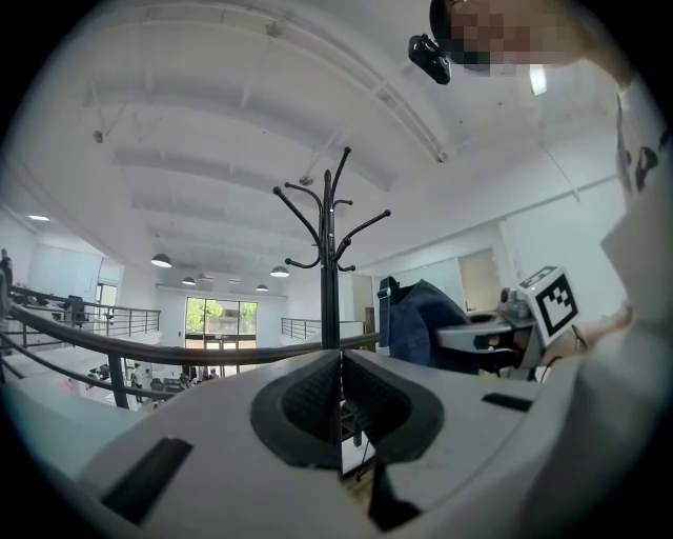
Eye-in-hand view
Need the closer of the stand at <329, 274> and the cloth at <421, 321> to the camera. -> The cloth is nearer the lens.
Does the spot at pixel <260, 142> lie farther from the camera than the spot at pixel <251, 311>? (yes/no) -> no
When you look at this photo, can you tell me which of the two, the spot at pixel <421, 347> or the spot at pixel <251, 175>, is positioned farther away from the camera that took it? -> The spot at pixel <251, 175> is deeper.
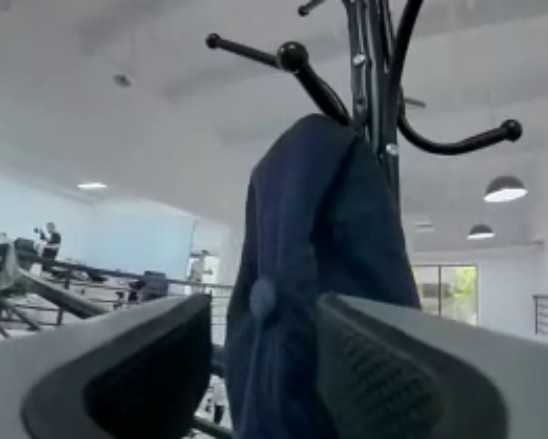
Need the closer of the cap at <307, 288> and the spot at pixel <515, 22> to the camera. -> The cap at <307, 288> is nearer the lens.
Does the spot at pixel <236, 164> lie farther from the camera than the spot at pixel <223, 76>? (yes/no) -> yes
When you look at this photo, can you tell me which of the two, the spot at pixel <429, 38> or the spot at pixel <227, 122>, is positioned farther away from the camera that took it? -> The spot at pixel <227, 122> is deeper.
